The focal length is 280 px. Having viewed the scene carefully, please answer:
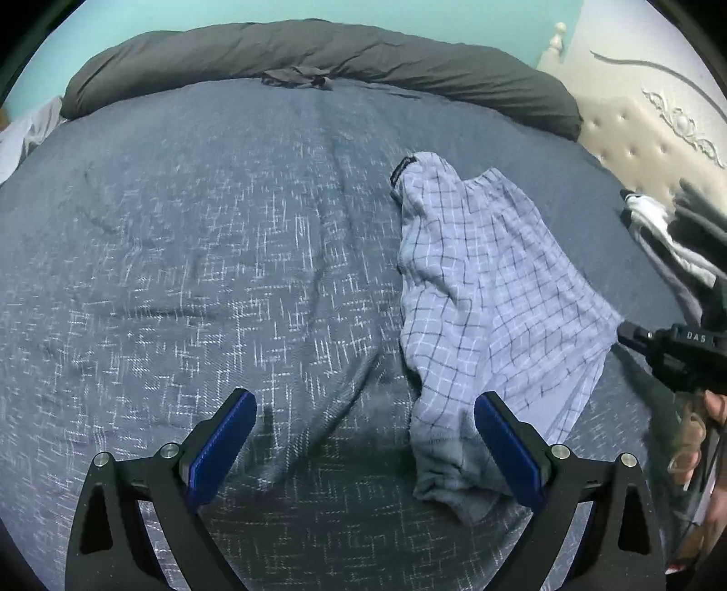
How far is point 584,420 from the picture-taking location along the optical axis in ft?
0.500

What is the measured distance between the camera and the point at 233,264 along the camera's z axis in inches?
6.75

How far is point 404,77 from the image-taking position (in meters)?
0.541

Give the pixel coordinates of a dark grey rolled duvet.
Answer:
(318, 50)

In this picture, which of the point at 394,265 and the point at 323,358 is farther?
the point at 394,265

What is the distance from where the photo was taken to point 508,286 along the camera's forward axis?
203 millimetres

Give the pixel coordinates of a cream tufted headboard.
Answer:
(635, 131)

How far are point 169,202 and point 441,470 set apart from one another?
0.283 meters

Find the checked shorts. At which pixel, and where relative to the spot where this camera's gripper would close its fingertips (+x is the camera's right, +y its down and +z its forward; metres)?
(490, 291), offset (0.092, -0.048, 0.058)

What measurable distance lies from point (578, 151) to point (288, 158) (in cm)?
95.2

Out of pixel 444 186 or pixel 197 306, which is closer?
pixel 197 306

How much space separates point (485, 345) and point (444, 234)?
7.9 cm

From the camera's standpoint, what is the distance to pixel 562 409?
15.4 centimetres

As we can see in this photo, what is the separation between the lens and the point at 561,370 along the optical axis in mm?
173

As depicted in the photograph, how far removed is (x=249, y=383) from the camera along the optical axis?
0.450 ft

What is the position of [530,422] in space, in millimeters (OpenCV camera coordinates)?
(109, 73, 147)

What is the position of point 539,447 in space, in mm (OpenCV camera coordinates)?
(55, 43, 67)

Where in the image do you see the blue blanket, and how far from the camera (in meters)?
(204, 253), 0.171 meters

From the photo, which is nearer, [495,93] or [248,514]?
[248,514]

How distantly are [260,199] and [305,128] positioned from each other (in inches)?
7.19

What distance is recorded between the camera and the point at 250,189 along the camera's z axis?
0.709ft
